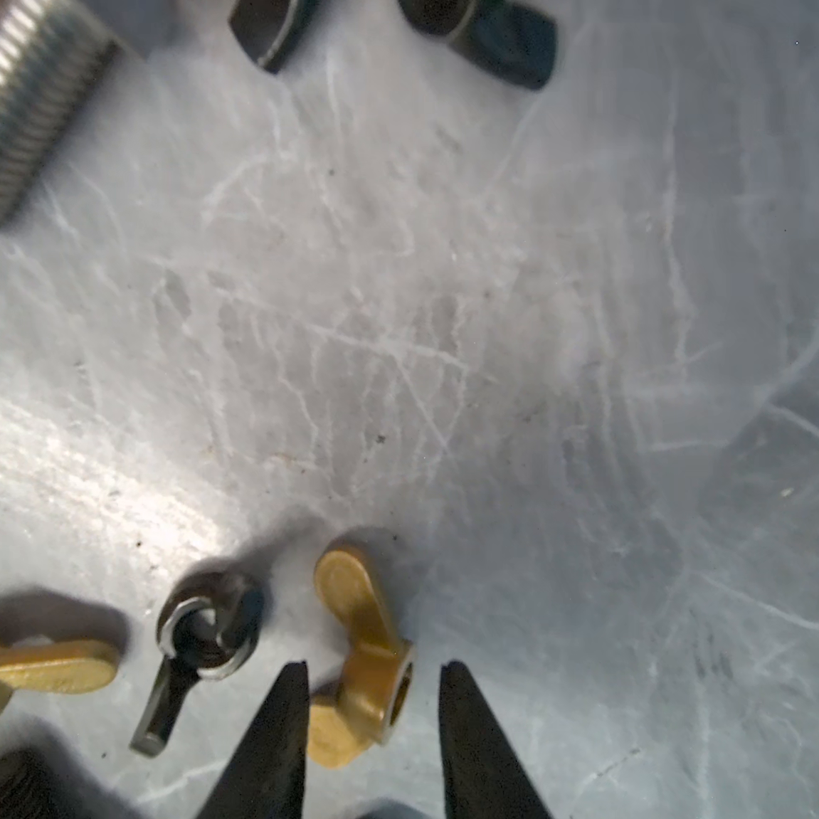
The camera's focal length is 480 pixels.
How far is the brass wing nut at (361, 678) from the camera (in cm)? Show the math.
Physical span ≈ 4.2 cm
Edge pixels: (359, 754), (366, 554)
Apparent span = √((366 - 359)² + (754 - 554)²) = 200 px
Depth = focal length × physical span / apparent span = 480 × 4.2 / 200 = 10.1 cm
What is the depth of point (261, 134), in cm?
8.3
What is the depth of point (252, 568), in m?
0.103
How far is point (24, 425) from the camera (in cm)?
9.2
